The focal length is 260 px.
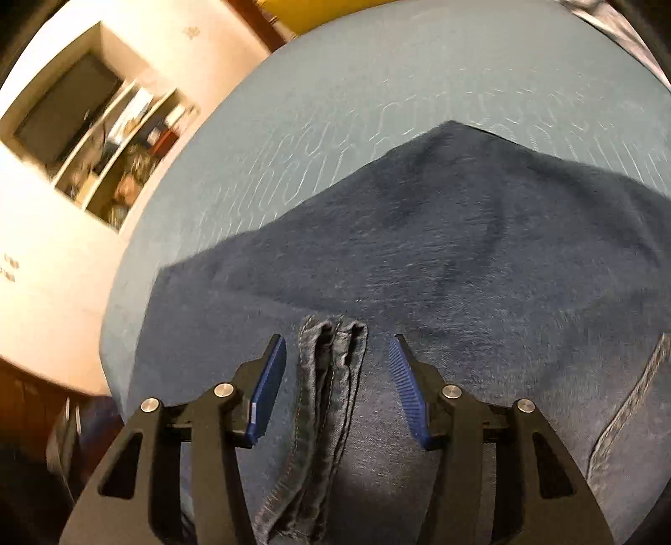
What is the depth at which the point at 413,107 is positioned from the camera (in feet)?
0.734

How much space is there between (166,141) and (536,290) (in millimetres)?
1853

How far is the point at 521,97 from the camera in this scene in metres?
0.170

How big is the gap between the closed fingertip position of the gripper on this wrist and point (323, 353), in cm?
2.0

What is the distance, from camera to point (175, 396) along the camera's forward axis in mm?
199

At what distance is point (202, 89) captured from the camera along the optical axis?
4.291ft

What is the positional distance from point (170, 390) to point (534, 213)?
0.332 metres

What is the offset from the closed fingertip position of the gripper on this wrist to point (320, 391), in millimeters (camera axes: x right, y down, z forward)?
(-11, 26, 8)

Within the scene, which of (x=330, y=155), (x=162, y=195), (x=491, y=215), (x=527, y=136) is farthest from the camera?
(x=162, y=195)

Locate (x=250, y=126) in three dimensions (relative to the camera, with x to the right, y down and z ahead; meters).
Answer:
(-0.157, -0.274, 0.391)

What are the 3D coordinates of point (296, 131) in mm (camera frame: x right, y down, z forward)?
(-54, -193, 299)

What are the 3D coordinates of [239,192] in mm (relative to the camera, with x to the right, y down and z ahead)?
(-122, -107, 293)

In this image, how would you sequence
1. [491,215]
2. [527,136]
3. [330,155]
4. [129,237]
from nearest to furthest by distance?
1. [491,215]
2. [527,136]
3. [330,155]
4. [129,237]

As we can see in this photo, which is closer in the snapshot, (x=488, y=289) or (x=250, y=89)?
(x=488, y=289)

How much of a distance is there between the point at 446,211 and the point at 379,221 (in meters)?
0.044

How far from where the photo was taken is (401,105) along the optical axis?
23.3 cm

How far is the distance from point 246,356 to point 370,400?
0.098m

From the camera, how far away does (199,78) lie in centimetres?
125.6

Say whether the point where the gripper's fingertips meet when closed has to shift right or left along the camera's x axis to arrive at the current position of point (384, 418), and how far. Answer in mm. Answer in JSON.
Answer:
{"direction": "right", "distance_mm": 23}

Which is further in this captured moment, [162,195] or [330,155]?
[162,195]

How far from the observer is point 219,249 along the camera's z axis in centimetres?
24.9

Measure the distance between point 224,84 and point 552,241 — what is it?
2228 millimetres

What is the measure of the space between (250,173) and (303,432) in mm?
296

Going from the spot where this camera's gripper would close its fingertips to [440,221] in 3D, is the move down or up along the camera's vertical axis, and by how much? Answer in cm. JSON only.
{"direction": "up", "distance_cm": 7.1}

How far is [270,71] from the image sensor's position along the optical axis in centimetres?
59.0

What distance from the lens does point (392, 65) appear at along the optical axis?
290mm

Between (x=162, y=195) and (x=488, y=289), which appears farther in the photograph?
(x=162, y=195)
